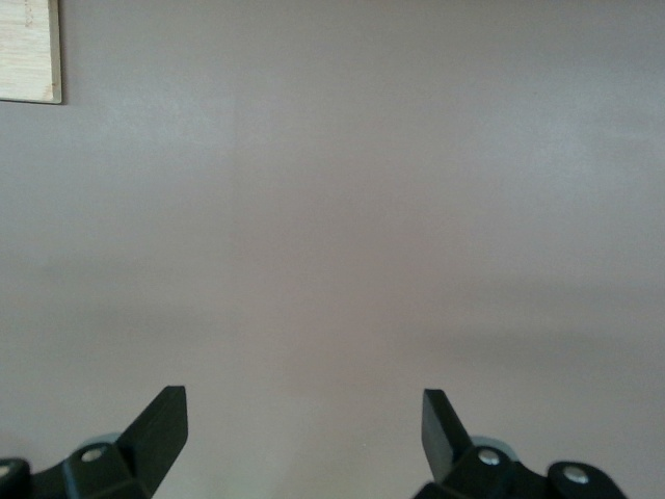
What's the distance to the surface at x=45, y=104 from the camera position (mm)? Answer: about 544 mm
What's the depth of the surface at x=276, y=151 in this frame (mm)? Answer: about 539 mm
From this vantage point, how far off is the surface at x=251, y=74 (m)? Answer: about 0.524 m
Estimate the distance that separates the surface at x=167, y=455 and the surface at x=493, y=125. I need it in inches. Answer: about 20.5 in
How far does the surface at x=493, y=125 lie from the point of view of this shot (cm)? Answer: about 51.8 cm
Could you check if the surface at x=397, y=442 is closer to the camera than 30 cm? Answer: no
